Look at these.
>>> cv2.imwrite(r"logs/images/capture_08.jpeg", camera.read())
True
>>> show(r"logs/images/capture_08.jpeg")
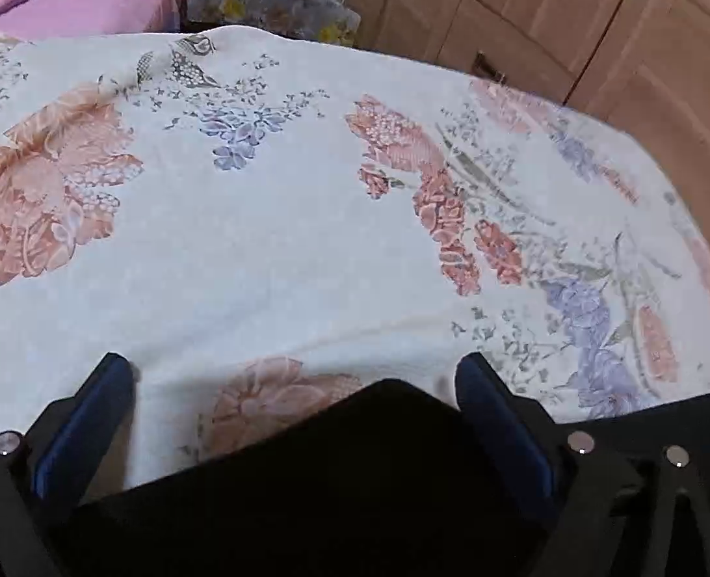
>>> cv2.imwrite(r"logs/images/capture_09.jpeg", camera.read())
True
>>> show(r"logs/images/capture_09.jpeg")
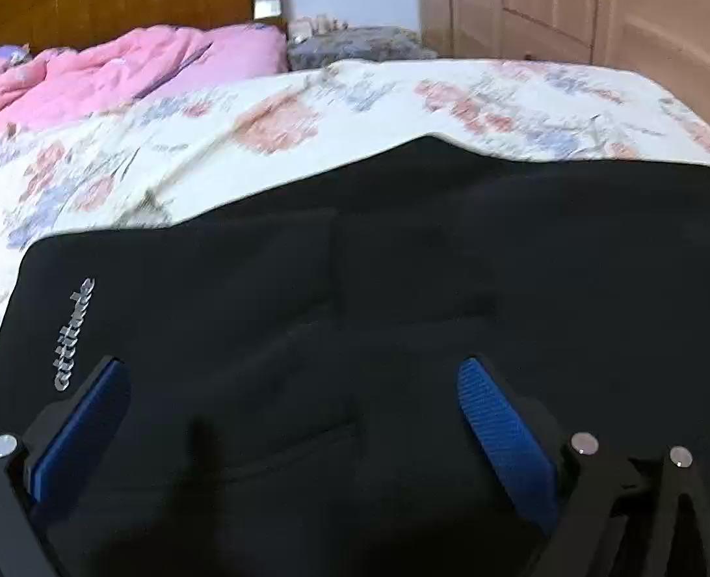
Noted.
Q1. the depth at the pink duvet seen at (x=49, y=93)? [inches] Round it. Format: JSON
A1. {"value_in": 29}

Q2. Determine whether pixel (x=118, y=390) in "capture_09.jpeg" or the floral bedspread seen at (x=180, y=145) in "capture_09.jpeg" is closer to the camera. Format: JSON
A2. {"value": "pixel (x=118, y=390) in \"capture_09.jpeg\""}

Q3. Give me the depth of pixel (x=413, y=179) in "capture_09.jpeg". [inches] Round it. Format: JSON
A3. {"value_in": 10}

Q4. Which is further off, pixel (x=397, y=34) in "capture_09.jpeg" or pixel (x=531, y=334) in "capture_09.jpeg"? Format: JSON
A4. {"value": "pixel (x=397, y=34) in \"capture_09.jpeg\""}

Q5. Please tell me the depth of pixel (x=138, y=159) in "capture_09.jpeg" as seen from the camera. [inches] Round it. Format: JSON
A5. {"value_in": 13}

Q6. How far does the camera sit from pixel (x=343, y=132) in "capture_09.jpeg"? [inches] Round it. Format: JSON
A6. {"value_in": 13}

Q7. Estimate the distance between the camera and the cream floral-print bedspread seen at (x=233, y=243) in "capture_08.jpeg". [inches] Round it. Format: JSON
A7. {"value_in": 6}

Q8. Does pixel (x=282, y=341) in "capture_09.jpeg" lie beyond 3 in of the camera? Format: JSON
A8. {"value": true}

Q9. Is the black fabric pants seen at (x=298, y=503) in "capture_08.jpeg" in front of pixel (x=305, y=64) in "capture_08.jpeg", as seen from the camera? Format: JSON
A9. {"value": true}

